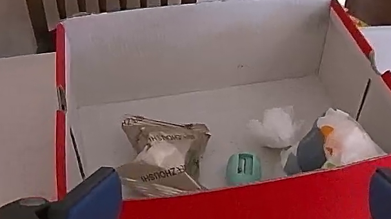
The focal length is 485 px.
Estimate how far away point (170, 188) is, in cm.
39.8
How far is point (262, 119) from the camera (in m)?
0.506
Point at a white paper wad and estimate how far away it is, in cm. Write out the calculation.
Pixel: (277, 126)
Edges: (256, 143), (293, 117)
Apparent size = sqrt((293 - 256)**2 + (143 - 117)**2) = 45 px
Real size ~ 4.5 cm
Depth = focal length * real size / apparent size = 485 * 4.5 / 45 = 48.5 cm
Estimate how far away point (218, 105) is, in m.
0.517
